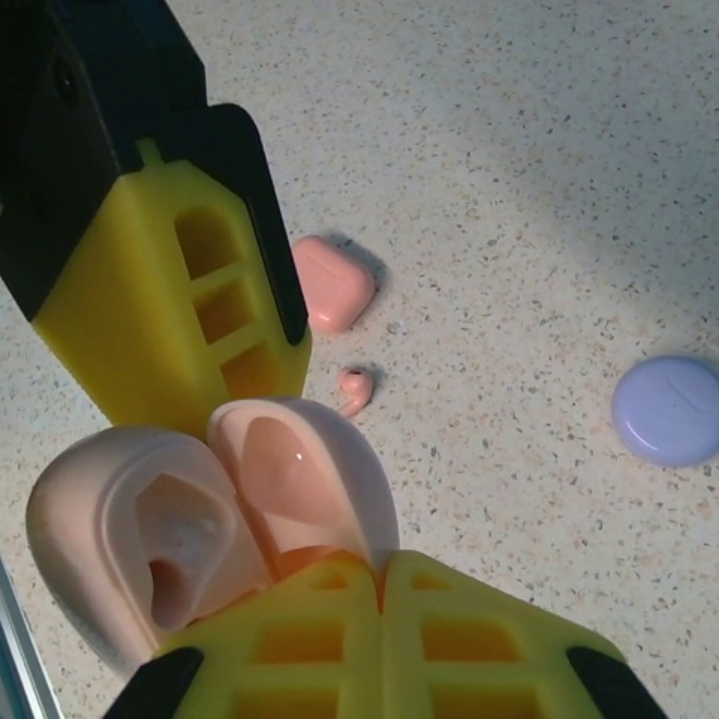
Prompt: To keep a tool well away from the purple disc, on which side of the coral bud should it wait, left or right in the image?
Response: left

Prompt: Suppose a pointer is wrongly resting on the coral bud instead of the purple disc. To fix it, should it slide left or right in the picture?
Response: right

